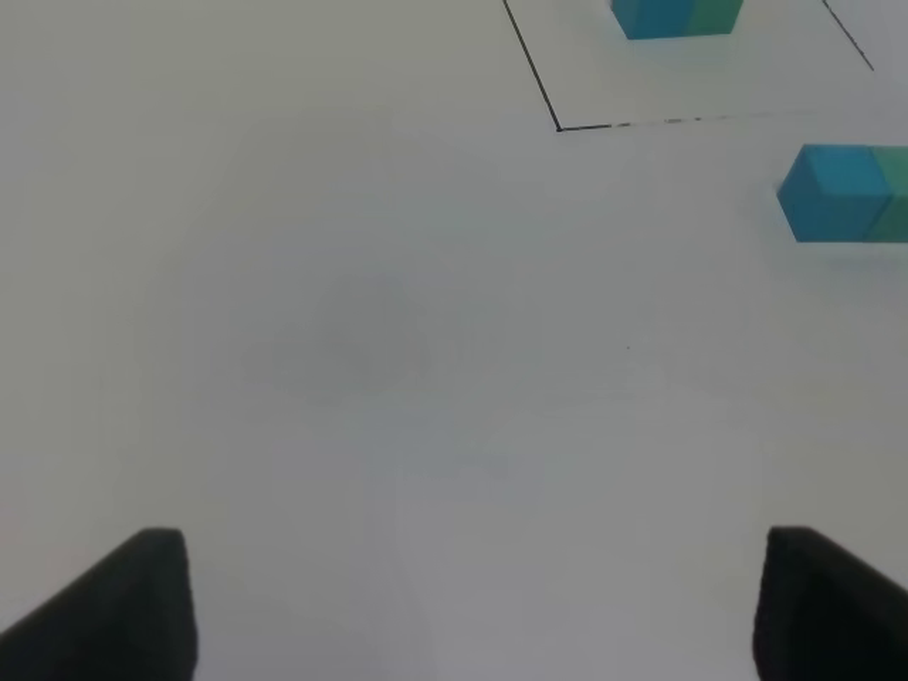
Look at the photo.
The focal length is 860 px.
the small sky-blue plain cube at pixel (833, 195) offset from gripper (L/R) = 20.3 cm to the right
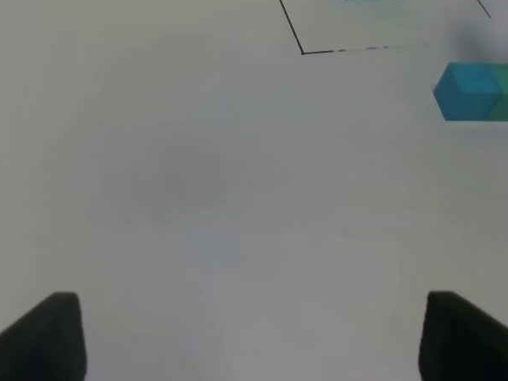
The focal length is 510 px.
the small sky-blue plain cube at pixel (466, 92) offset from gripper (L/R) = 20.4 cm to the right
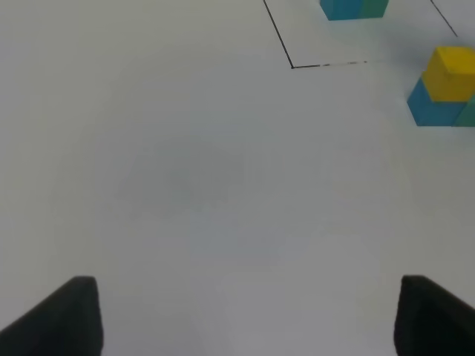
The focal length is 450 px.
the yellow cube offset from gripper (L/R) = 20.3 cm to the right
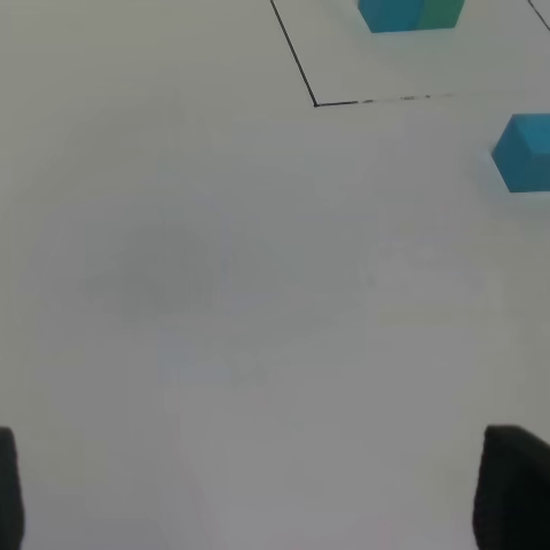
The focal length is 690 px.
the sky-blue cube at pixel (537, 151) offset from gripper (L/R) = 20.4 cm to the right
